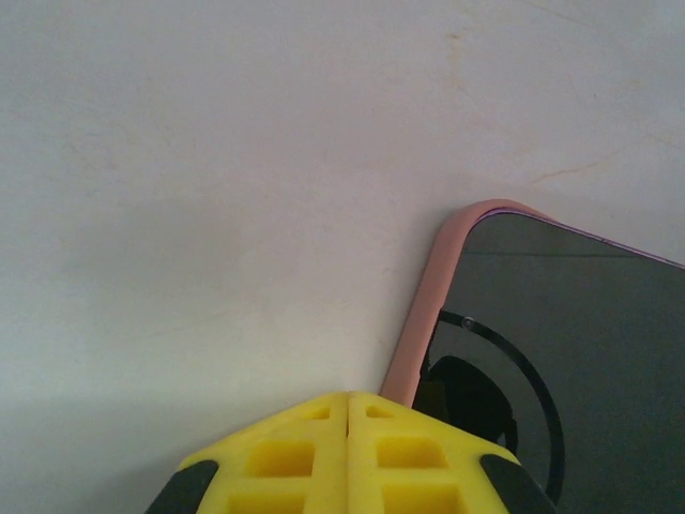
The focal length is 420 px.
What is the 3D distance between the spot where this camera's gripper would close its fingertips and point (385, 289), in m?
0.029

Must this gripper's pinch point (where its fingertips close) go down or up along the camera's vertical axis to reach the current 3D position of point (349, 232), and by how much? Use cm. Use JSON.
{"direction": "up", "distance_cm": 4.0}

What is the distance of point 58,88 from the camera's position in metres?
0.074

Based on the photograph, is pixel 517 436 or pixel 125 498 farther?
pixel 517 436

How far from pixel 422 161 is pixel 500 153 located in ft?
0.082

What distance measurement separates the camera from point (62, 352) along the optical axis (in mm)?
74

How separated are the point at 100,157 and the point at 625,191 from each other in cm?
14.5

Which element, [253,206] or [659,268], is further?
[659,268]

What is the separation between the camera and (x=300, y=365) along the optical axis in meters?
0.091

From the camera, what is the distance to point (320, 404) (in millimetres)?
83

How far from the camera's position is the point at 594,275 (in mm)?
116

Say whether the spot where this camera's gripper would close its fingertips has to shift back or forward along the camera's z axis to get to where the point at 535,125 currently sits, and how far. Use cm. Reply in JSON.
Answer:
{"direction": "forward", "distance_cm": 2.4}

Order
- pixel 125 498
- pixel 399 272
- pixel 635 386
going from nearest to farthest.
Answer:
pixel 125 498 → pixel 399 272 → pixel 635 386

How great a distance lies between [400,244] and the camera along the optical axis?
100mm

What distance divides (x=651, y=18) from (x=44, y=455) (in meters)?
0.201

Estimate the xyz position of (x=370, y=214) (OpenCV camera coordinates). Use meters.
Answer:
(0.006, -0.010, 0.098)

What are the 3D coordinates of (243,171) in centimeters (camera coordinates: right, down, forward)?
(-2.0, -1.7, 8.6)

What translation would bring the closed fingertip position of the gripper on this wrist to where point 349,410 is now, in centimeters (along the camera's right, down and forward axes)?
(0.0, -0.6, -1.4)

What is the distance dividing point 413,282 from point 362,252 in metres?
0.015

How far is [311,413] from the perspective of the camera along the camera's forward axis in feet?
0.263

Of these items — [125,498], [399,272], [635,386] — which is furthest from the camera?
[635,386]

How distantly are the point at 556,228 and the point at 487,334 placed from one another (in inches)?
1.40

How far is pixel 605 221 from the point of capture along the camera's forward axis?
0.128m

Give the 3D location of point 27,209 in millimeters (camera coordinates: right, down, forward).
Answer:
(-55, -8, 72)

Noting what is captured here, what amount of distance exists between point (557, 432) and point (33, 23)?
0.144m

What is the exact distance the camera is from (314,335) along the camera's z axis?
9.2 centimetres

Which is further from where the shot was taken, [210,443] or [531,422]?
[531,422]
